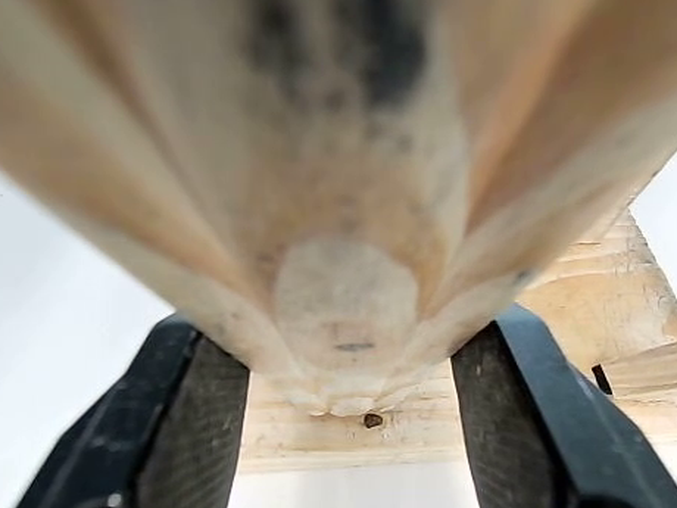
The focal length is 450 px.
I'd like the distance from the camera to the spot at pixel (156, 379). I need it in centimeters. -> 6.2 cm.
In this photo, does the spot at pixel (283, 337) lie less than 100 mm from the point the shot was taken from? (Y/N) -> Y.
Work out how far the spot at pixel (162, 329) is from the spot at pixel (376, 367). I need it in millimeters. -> 36 mm.
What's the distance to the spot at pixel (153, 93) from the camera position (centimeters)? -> 3.8 cm.
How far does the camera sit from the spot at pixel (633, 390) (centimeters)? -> 18.6 cm.
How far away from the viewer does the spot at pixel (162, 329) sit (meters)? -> 0.071 m.
